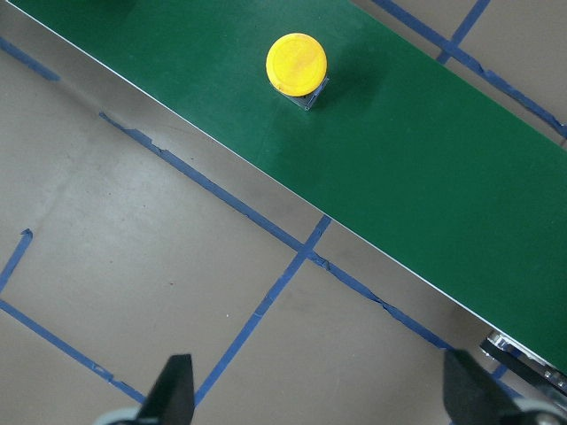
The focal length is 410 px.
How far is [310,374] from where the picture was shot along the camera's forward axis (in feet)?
1.445

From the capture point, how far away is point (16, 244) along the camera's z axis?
441mm

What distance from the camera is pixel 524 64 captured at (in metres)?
0.387

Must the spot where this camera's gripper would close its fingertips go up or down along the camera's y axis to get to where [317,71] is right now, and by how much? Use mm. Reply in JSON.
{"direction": "up", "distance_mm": 144}

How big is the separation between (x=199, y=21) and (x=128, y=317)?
0.307 m

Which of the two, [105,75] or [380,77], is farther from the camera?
[105,75]

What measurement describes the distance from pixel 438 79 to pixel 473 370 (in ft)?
0.848

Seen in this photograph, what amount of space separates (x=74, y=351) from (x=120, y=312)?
7.1 cm

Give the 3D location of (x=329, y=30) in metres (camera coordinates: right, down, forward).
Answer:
(0.035, -0.144, 0.326)

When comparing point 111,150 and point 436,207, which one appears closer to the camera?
point 436,207

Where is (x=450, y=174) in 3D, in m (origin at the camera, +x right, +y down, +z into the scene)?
(0.134, -0.031, 0.335)

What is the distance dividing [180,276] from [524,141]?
34.4 centimetres

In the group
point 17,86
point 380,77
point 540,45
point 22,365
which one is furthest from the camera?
point 22,365

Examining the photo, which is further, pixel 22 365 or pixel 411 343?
pixel 22 365

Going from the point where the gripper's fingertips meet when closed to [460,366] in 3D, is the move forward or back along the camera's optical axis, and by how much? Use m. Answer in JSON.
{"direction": "back", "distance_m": 0.029}

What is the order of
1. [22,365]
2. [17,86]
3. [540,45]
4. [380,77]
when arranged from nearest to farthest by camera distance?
[380,77] → [540,45] → [17,86] → [22,365]

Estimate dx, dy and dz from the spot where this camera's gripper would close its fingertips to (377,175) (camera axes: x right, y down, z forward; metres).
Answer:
(0.064, -0.088, 0.178)

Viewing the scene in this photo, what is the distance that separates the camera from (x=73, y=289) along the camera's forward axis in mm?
444

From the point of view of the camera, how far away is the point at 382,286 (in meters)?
0.424

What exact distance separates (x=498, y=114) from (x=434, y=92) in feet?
0.175

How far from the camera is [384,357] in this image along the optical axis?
17.06 inches

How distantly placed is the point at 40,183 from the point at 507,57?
482mm

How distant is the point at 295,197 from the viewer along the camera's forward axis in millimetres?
417

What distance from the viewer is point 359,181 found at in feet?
1.113

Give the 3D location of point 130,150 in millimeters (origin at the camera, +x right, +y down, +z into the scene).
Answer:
(-158, -63, 421)

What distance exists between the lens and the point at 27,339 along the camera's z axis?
0.454 metres

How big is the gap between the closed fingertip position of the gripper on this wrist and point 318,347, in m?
0.290
